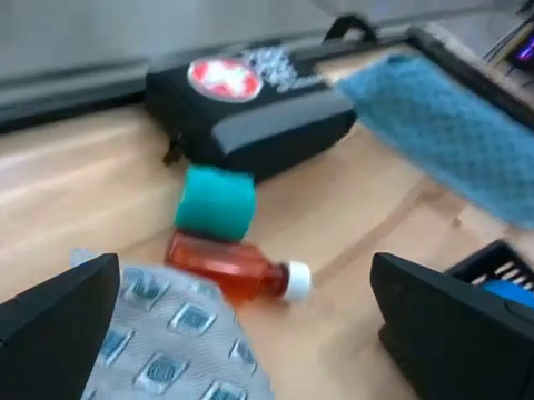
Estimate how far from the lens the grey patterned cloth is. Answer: around 16.8 cm
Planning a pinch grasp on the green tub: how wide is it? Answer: around 5.3 cm
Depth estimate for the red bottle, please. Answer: around 24.6 cm
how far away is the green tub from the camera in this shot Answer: around 25.7 cm
